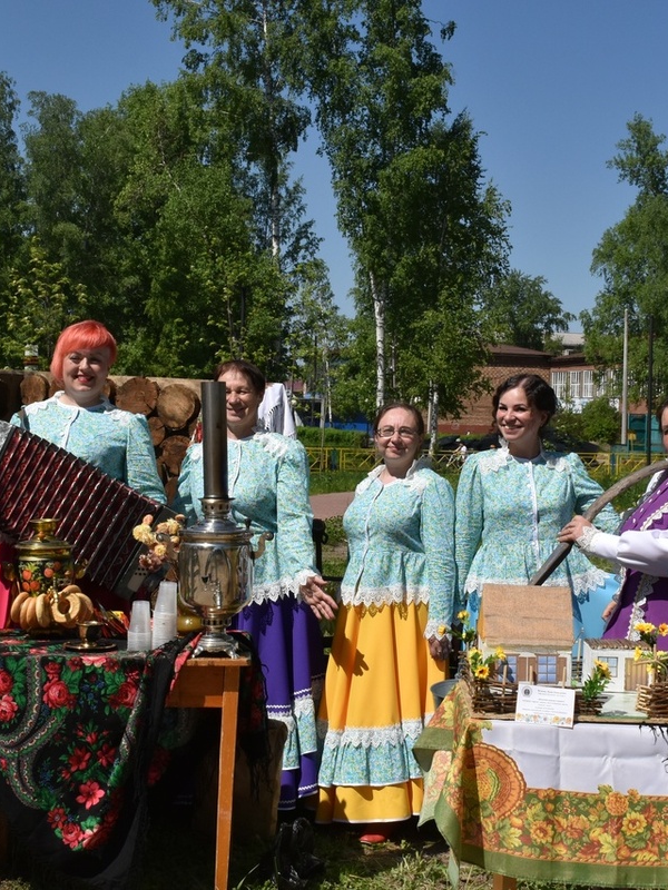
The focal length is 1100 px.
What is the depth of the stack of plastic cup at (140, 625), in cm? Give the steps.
Edge pixels: (139, 600), (139, 651)
True span ≈ 16.7 cm
Span in pixels = 651 − 600 = 51 px
Depth = focal length × true span ÷ span in pixels = 1100 × 16.7 ÷ 51 = 360.2 cm
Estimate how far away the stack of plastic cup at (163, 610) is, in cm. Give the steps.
Edge pixels: (164, 579), (162, 645)
True span ≈ 21.8 cm
Span in pixels = √((164 − 162)² + (645 − 579)²) = 66 px
Depth = focal length × true span ÷ span in pixels = 1100 × 21.8 ÷ 66 = 363.3 cm
